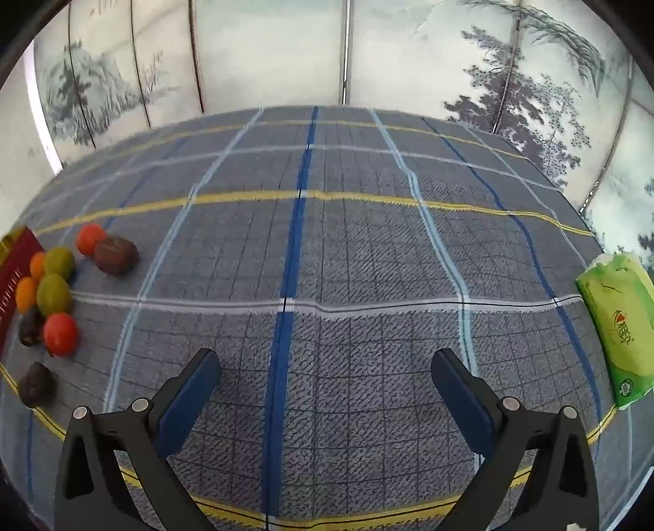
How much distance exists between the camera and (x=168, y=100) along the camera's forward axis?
68.6cm

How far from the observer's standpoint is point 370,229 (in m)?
0.18

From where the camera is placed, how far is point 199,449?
86 millimetres

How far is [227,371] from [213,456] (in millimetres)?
45

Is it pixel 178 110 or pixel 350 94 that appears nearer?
pixel 350 94

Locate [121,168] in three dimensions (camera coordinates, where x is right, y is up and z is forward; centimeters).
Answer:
(-33.5, 18.0, 28.2)

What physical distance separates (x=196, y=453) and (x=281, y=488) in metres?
0.04

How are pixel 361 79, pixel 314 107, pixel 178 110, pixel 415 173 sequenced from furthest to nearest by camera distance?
pixel 178 110, pixel 361 79, pixel 314 107, pixel 415 173

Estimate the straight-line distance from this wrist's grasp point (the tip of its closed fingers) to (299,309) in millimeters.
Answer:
26

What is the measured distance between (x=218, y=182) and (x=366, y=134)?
0.684 ft

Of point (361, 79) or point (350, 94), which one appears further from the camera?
point (350, 94)

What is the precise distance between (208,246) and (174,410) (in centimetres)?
12.7

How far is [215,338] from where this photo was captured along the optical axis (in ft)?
0.40

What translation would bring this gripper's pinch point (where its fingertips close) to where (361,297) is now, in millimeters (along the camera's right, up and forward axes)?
(20, 25, 12)

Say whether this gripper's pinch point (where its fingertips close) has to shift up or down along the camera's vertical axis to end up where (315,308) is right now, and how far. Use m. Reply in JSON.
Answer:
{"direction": "up", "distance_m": 0.020}

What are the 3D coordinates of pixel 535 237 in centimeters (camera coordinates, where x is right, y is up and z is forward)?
(21.3, 4.1, 18.6)

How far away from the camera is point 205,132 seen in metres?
0.33

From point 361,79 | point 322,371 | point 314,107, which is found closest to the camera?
point 322,371

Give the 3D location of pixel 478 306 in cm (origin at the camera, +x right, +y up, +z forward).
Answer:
(9.7, -1.8, 13.7)

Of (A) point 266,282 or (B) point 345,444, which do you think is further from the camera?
(A) point 266,282

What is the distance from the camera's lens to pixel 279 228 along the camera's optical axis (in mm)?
176

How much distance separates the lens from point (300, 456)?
0.09 meters

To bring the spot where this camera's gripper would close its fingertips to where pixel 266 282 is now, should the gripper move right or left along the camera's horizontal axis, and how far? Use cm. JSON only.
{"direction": "left", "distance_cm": 3.6}

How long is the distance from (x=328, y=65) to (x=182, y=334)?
2.662ft

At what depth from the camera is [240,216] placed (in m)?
0.18

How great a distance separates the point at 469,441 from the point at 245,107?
3.087 ft

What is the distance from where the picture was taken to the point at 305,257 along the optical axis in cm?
16.0
